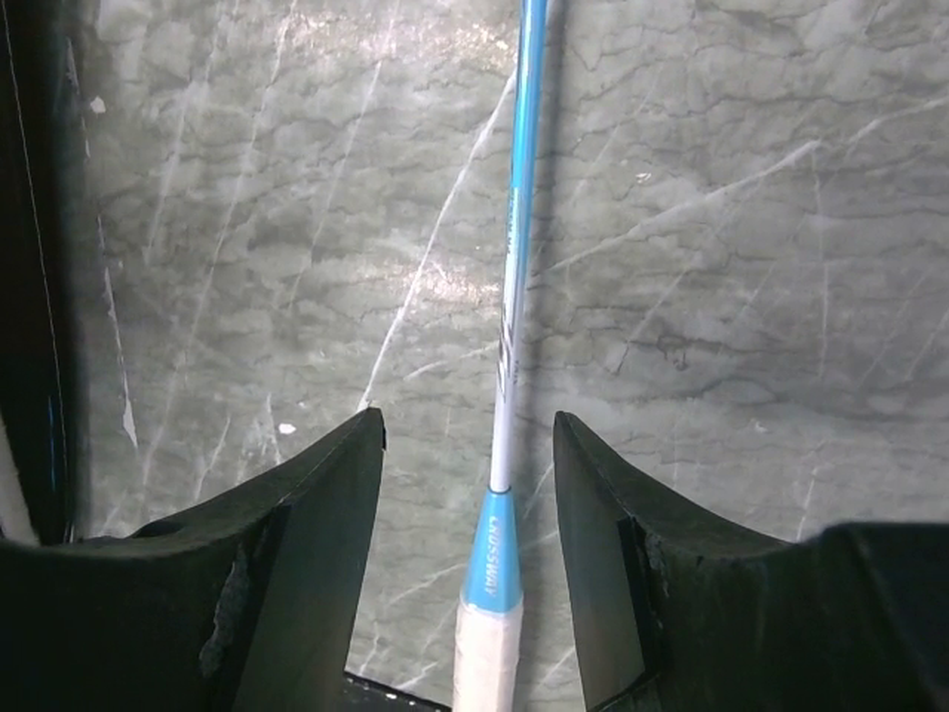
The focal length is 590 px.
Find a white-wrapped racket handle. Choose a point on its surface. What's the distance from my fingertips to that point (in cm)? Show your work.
Where the fingertips would meet: at (464, 425), depth ≈ 14.9 cm
White-wrapped racket handle: at (485, 637), depth ≈ 21.9 cm
Forward = object depth − fingertip depth = 21.9 − 14.9 = 7.0 cm
Right of the fingertips ≈ 0.5 cm
Down from the fingertips ≈ 8.9 cm
Straight-line distance = √(forward² + right² + down²) = √(7.0² + 0.5² + 8.9²) = 11.3 cm
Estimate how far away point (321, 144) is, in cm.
19.8
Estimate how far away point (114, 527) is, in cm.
30.4
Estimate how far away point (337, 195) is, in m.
0.20
